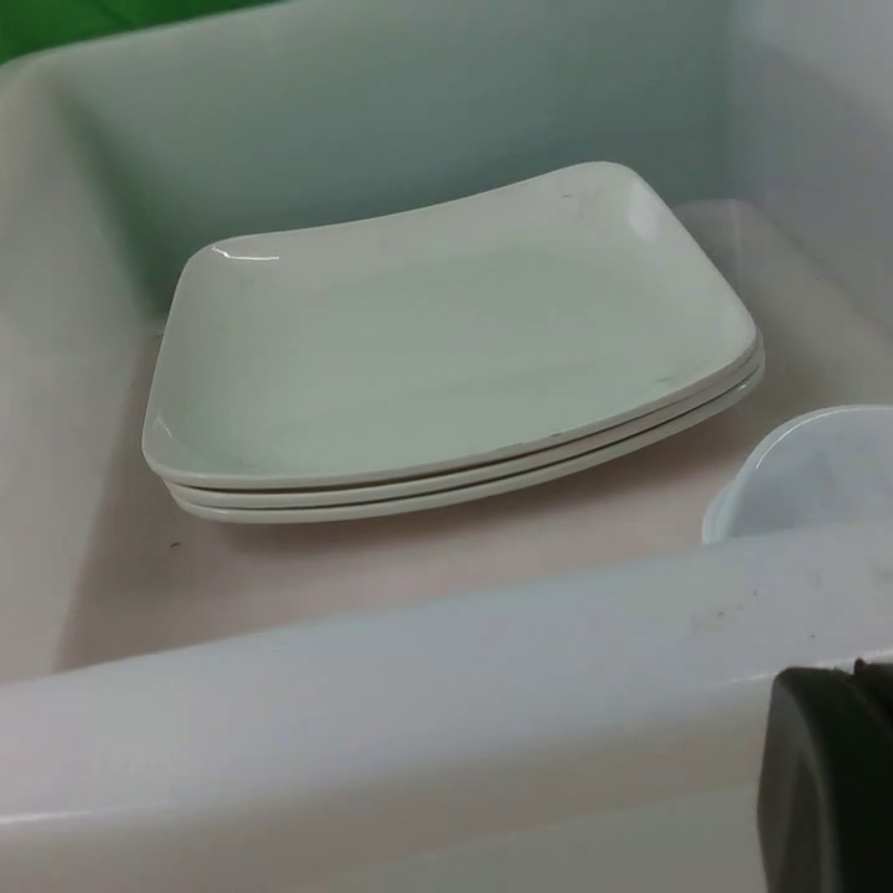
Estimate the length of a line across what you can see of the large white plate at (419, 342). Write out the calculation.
Real span ≈ 23.2 cm
Edges: (151, 395), (720, 274)
Span in the image = √((720 − 151)² + (395 − 274)²) = 582 px
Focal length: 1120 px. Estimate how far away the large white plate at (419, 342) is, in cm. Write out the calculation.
Depth = focal length × real span ÷ span in the image = 1120 × 23.2 ÷ 582 = 44.6 cm
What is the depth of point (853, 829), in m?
0.091
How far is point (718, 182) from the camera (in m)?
0.600
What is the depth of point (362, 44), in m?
0.551
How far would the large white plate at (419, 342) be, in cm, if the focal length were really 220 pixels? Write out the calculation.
Depth = focal length × real span ÷ span in the image = 220 × 23.2 ÷ 582 = 8.8 cm
